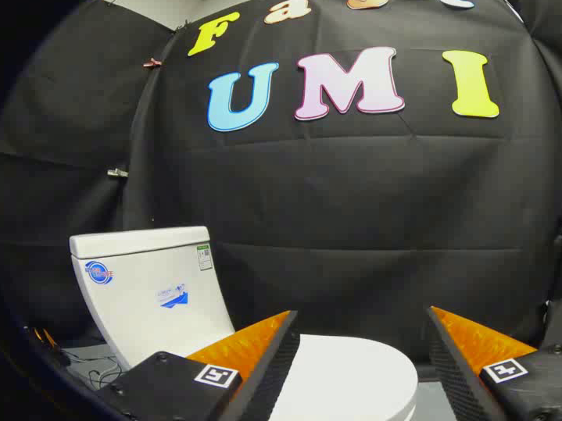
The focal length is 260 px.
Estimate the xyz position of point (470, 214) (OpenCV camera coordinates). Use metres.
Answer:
(0.529, 0.015, 0.583)

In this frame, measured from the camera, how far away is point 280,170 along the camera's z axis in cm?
83.2

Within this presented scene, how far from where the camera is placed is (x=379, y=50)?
68.1cm

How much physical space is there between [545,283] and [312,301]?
0.80 m

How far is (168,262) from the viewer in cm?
51.7

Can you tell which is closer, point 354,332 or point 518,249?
point 518,249

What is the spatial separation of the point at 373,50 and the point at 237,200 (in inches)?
30.48

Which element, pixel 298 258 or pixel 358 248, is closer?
pixel 358 248

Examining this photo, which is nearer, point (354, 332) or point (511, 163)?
point (511, 163)

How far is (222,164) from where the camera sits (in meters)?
0.93

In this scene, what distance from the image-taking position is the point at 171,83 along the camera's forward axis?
3.680ft

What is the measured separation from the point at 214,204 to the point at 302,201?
350mm

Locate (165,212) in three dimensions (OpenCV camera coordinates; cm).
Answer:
(-53.0, 1.0, 107.5)

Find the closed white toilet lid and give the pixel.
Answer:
(342, 387)

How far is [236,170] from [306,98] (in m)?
0.37

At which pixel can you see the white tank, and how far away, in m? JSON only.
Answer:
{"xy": [155, 290], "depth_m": 0.466}

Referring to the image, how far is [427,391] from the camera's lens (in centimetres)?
51.9

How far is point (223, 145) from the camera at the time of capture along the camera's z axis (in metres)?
0.93

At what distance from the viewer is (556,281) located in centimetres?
43.2
